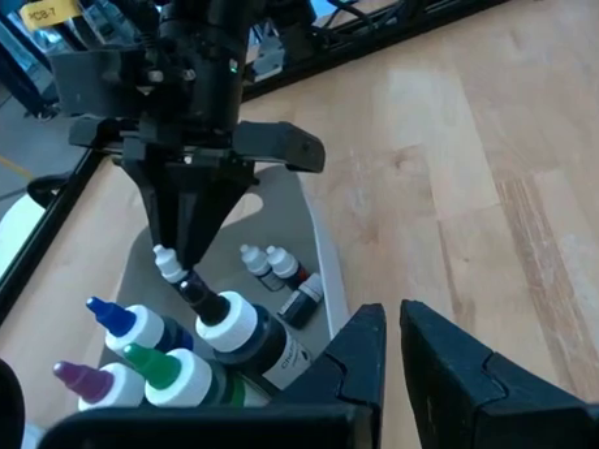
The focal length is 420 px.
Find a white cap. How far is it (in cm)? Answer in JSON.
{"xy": [228, 333], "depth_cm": 20.2}
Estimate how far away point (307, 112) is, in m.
0.50
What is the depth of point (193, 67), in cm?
24.0
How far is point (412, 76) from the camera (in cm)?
46.7
